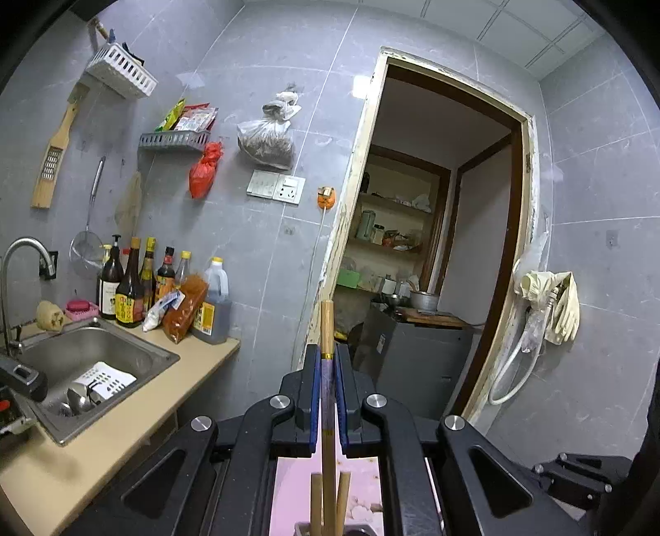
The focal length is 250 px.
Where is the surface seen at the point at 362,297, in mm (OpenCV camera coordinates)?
(301, 87, 2107)

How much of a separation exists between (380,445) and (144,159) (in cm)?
106.2

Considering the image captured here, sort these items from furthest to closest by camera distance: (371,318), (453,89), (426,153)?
1. (426,153)
2. (371,318)
3. (453,89)

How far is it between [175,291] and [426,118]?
1992mm

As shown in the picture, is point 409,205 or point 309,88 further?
point 409,205

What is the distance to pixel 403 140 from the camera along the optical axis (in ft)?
6.058

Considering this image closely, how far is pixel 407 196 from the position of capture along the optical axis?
205.7 cm

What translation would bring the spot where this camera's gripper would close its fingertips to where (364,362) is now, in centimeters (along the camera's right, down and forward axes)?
(22.4, 40.8, 132.1)

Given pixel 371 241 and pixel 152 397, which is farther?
pixel 371 241

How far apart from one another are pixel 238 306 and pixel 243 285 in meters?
0.070

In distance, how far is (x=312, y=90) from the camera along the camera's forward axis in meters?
0.696

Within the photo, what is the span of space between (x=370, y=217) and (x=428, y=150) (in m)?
0.824

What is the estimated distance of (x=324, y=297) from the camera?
0.790 metres

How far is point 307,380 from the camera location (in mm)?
94

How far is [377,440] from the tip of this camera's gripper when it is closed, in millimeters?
66

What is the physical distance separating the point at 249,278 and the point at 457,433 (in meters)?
0.769

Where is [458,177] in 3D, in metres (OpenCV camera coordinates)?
(1.114, -0.924, 1.779)

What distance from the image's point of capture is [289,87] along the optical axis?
2.274ft

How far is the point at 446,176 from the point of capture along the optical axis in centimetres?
189.6

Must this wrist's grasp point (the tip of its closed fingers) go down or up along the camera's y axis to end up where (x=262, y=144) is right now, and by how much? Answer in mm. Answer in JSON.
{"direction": "up", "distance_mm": 448}

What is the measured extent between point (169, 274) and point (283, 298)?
1.286ft

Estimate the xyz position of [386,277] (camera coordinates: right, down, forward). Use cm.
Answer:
(51.0, -8.7, 211.8)

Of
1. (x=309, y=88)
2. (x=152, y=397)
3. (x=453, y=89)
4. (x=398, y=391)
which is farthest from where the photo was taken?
(x=398, y=391)

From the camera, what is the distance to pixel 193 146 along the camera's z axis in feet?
2.106

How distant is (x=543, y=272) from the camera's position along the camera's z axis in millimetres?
663

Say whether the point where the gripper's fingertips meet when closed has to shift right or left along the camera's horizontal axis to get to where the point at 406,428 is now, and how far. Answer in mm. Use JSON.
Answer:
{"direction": "right", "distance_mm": 25}

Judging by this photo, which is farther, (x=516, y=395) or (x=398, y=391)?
(x=398, y=391)
